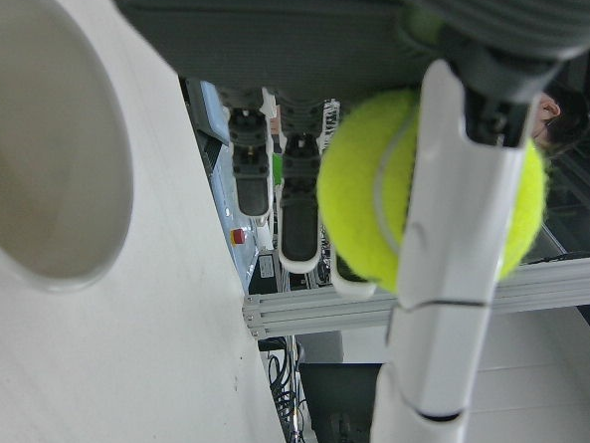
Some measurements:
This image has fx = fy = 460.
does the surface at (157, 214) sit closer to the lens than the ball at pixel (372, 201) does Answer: no
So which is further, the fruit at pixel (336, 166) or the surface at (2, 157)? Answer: not visible
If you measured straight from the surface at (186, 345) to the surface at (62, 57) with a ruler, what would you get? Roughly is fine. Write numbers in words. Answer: three hundred fifty-seven millimetres
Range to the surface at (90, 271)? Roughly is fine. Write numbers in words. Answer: one hundred thirty millimetres
